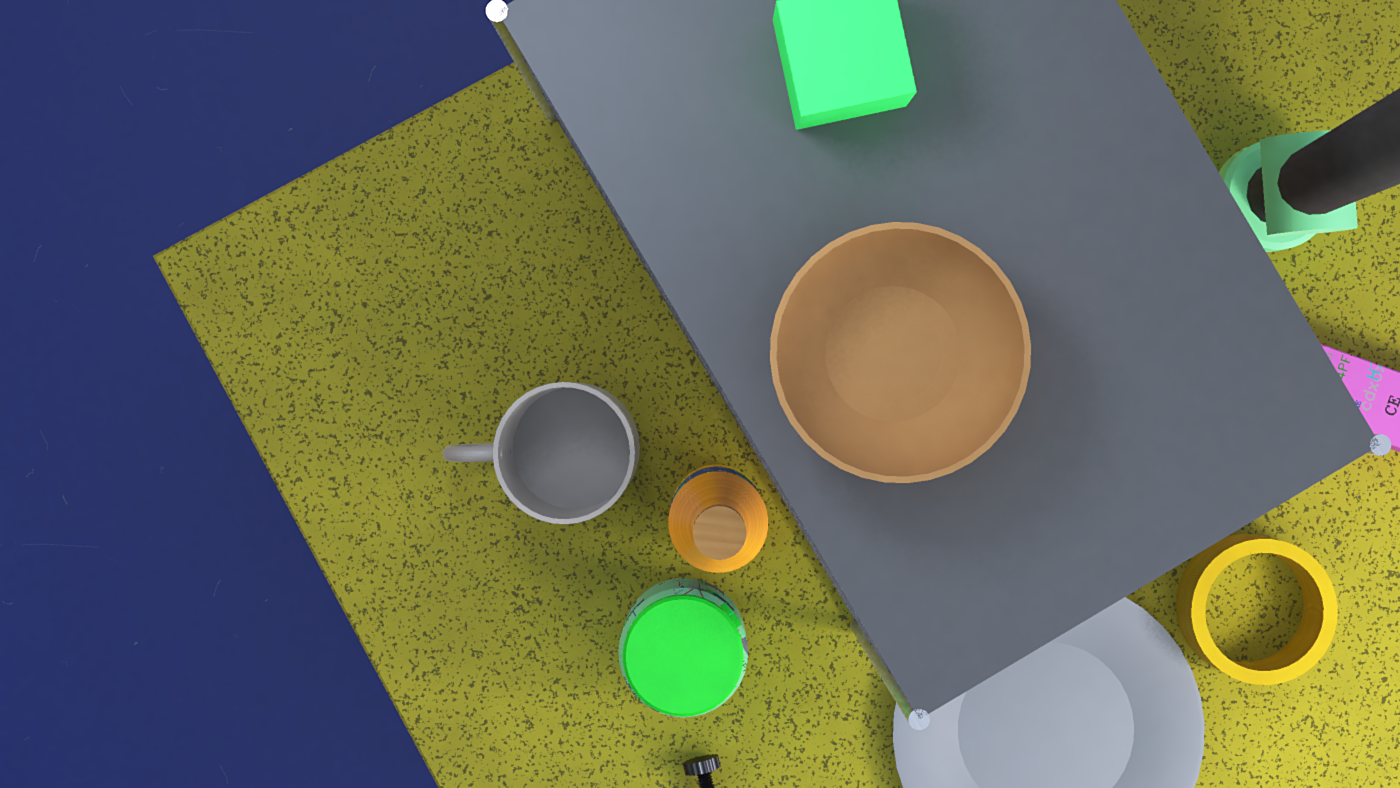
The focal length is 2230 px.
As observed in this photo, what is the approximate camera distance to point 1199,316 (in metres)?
1.065

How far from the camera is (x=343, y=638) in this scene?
216.6cm

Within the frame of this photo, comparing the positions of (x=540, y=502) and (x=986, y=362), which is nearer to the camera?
(x=986, y=362)

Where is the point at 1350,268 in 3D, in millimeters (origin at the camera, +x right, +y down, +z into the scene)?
(430, -83, 1476)

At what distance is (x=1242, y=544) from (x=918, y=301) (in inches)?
18.23

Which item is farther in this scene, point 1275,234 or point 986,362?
point 1275,234

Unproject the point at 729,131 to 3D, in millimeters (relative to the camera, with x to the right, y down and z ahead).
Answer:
(14, -125, 1065)

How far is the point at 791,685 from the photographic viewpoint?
147.7cm

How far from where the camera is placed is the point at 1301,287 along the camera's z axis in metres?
1.476

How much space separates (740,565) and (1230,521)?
0.356 meters

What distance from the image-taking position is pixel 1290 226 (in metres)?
1.351

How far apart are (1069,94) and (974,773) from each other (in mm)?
567

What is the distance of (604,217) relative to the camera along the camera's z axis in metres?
1.476

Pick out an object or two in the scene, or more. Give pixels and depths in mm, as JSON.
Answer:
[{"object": "cube", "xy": [842, 58], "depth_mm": 1011}, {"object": "bowl", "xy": [900, 352], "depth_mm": 1061}]

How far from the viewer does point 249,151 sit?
85.18 inches

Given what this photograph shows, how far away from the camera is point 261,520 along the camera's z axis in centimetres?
216.5

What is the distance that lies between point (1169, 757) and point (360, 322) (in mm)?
605
